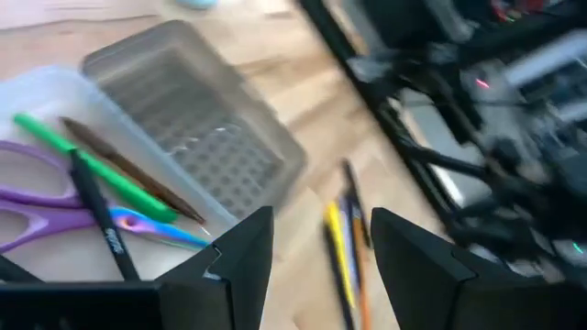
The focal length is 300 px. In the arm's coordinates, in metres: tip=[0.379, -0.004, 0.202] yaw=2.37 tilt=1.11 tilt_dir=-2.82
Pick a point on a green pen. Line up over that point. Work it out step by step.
Green pen: pixel (92, 165)
Going straight down, the gripper lands at: (141, 290)
Error right in the image: about -0.062 m
Error up in the image: about 0.086 m
Image right, in the arm's axes = (cos(yaw), sin(yaw)) = (cos(2.37), sin(2.37)) = (-0.717, 0.697)
Image up, in the arm's axes = (-sin(yaw), cos(yaw)) = (-0.697, -0.717)
Move = error right * image right + error up * image up = -0.062 * (-0.717, 0.697) + 0.086 * (-0.697, -0.717) = (-0.015, -0.105) m
New position = tip + move = (0.379, -0.004) + (-0.015, -0.105) = (0.364, -0.109) m
Distance to move = sqrt((-0.015)^2 + (-0.105)^2) = 0.106 m
Lined up already (within 0.02 m)? 0.106 >= 0.02, so no
